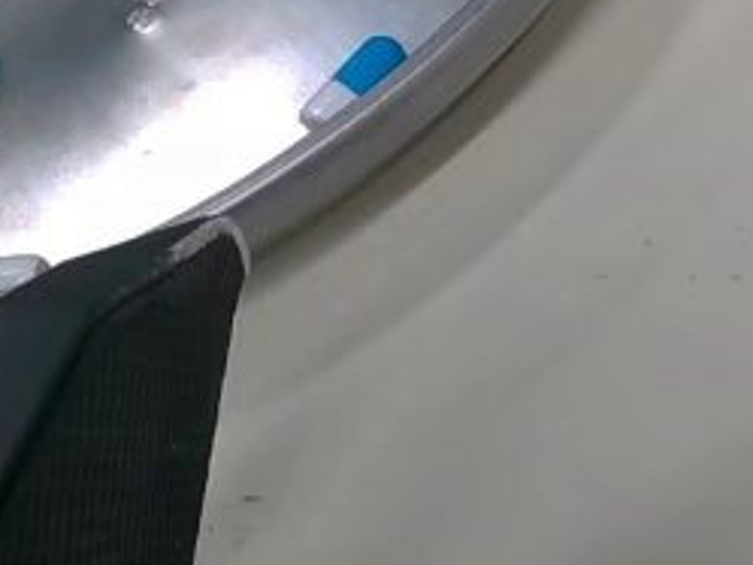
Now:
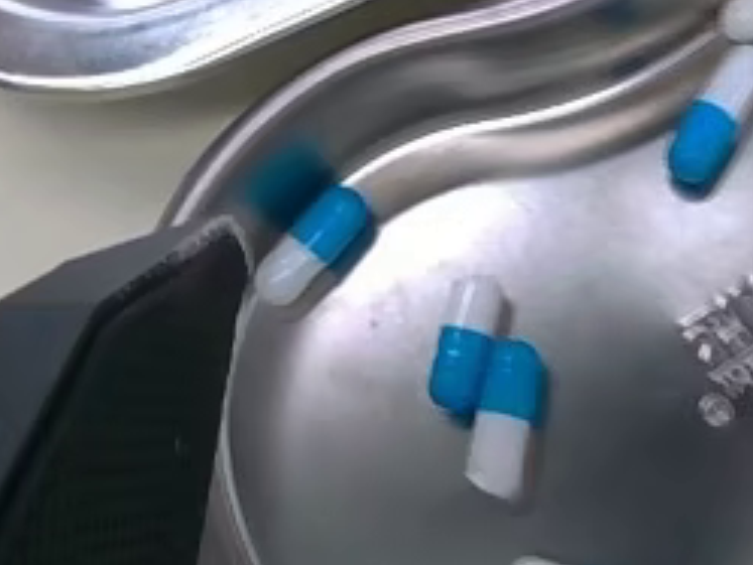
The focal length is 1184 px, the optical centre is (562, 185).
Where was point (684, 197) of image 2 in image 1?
out of view
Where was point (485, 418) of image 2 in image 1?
out of view
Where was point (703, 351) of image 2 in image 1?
out of view
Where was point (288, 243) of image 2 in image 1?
out of view
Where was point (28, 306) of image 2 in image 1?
on the gripper
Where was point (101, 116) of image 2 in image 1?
out of view
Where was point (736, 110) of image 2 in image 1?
out of view
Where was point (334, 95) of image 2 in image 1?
out of view
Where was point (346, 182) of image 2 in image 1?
out of view
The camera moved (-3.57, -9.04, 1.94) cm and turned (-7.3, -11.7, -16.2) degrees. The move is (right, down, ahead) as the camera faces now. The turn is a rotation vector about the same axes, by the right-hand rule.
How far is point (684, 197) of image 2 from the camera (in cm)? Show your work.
Same point in image 1: out of view, so can't triangulate
Depth by eye ~ 17.3 cm
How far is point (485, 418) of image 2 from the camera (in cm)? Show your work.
Same point in image 1: out of view, so can't triangulate
Depth by eye ~ 15.9 cm
